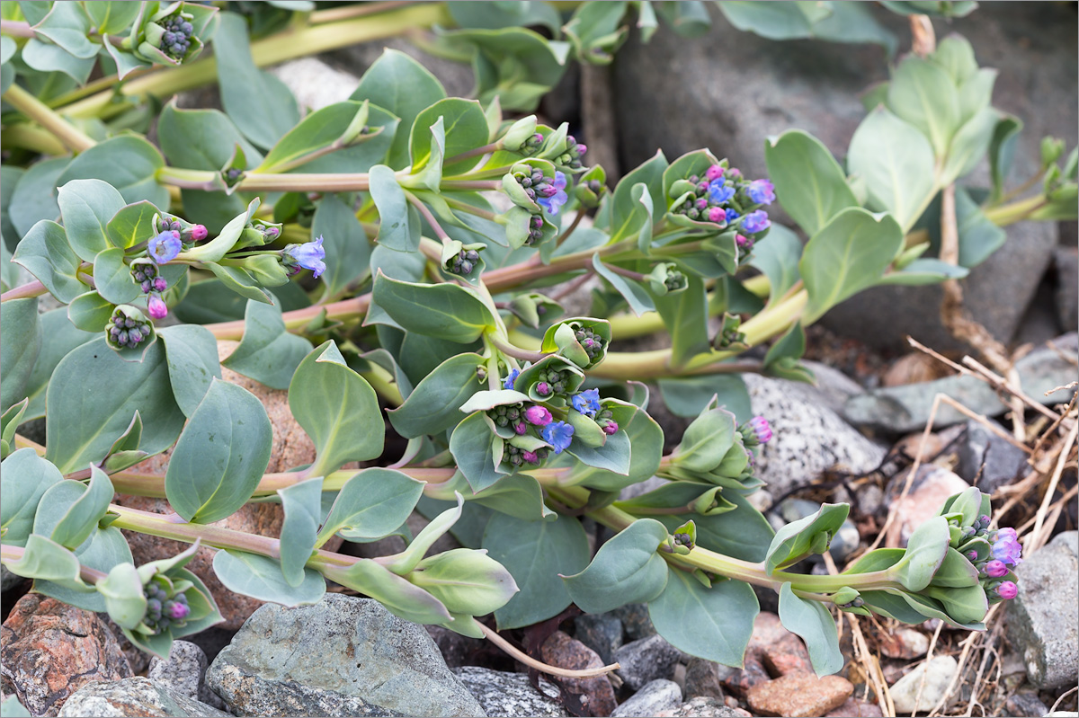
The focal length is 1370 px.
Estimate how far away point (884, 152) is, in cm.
45.4
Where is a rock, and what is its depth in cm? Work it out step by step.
Location: (804, 436)
Edge pixels: (744, 377), (863, 473)
Apparent size = sqrt((863 - 744)^2 + (473 - 377)^2) = 153 px
True size ≈ 5.1 cm
Distance from the camera = focal length * true size / apparent size = 1370 * 5.1 / 153 = 45.7 cm
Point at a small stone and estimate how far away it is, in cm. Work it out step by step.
Location: (511, 694)
Edge pixels: (453, 672), (567, 713)
Apparent size = sqrt((567 - 453)^2 + (713 - 672)^2) = 121 px
True size ≈ 3.2 cm
Distance from the camera = focal length * true size / apparent size = 1370 * 3.2 / 121 = 36.2 cm
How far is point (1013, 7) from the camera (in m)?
0.580
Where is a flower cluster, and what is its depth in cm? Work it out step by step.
Location: (727, 199)
Edge pixels: (685, 194), (773, 200)
Apparent size = sqrt((773 - 685)^2 + (200 - 194)^2) = 88 px
True size ≈ 2.4 cm
Distance from the camera = focal length * true size / apparent size = 1370 * 2.4 / 88 = 37.4 cm
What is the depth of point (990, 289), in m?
0.535
